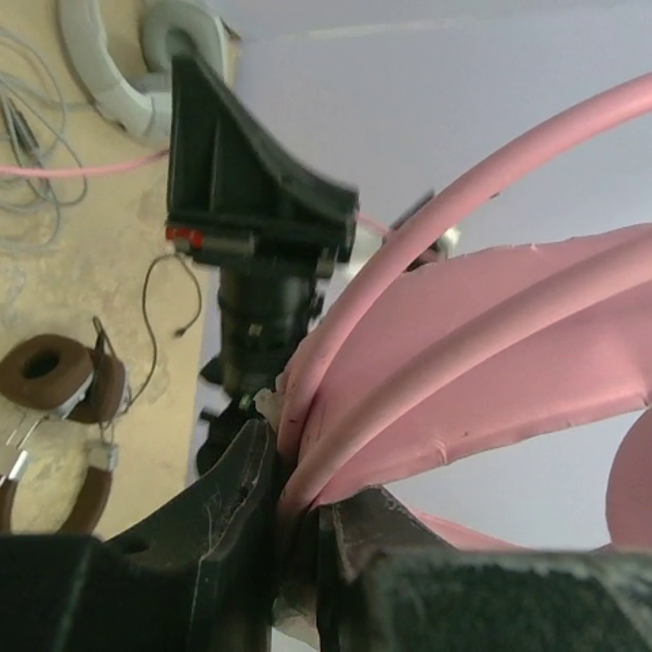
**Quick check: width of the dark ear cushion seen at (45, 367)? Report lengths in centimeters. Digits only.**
7.3

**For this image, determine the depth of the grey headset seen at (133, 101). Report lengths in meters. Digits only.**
0.586

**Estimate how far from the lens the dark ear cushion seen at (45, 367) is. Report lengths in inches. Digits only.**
20.8

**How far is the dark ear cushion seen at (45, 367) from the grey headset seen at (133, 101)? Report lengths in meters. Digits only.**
0.278

